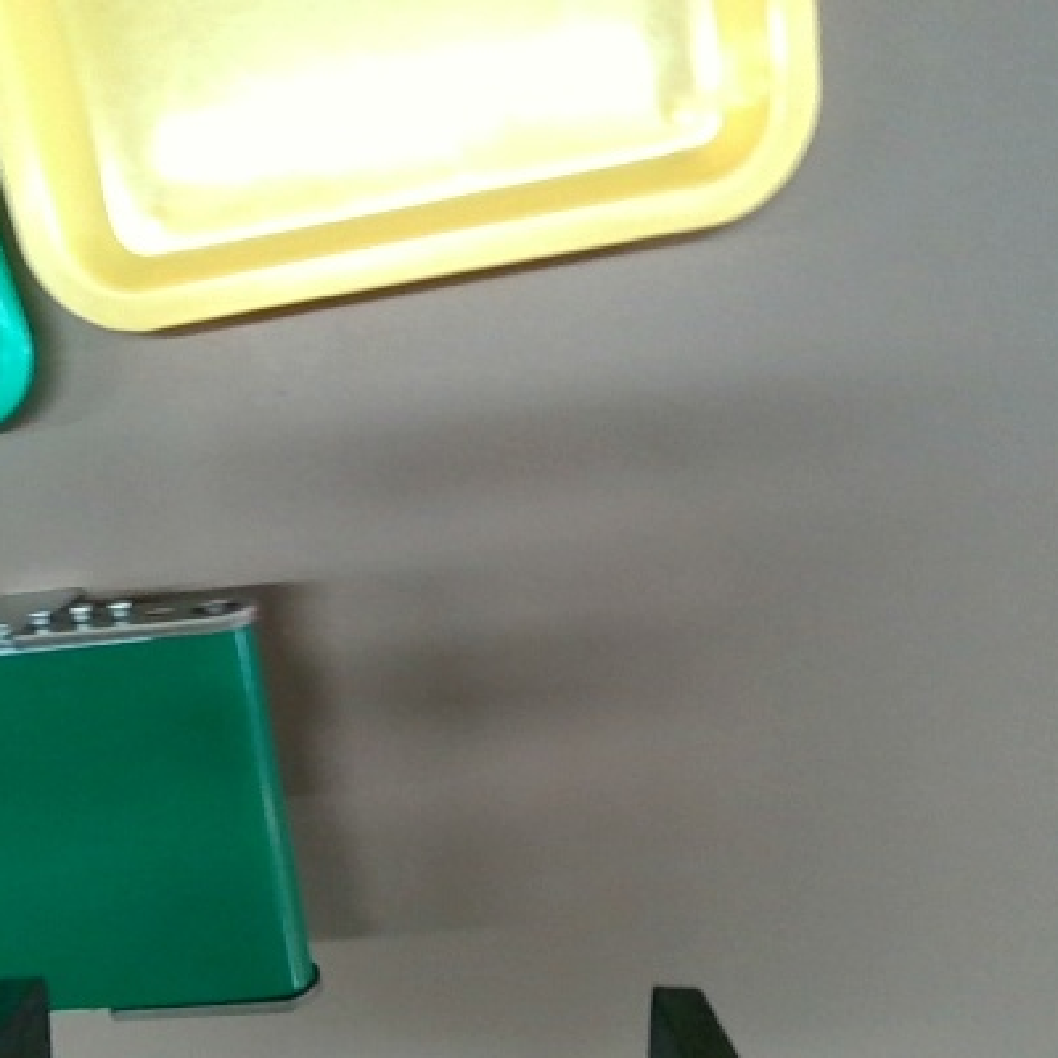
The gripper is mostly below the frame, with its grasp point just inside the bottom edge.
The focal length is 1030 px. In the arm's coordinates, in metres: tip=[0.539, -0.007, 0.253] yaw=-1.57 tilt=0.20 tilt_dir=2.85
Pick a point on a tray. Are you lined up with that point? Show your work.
Tray: at (212, 160)
Where the gripper would land: (430, 593)
Offset right in the picture ≈ -0.075 m
Offset up in the picture ≈ 0.160 m
Picture right, in the arm's axes = (cos(yaw), sin(yaw)) = (cos(-1.57), sin(-1.57)) = (0.001, -1.000)
Picture up, in the arm's axes = (-sin(yaw), cos(yaw)) = (1.000, 0.001)
Move = offset right · picture right + offset up · picture up = -0.075 · (0.001, -1.000) + 0.160 · (1.000, 0.001) = (0.160, 0.075) m
Goal = tip + move = (0.539, -0.007) + (0.160, 0.075) = (0.699, 0.068) m
Distance to move = √(0.160² + 0.075²) = 0.177 m
Lined up (within 0.02 m)? 0.177 ≥ 0.02, so no
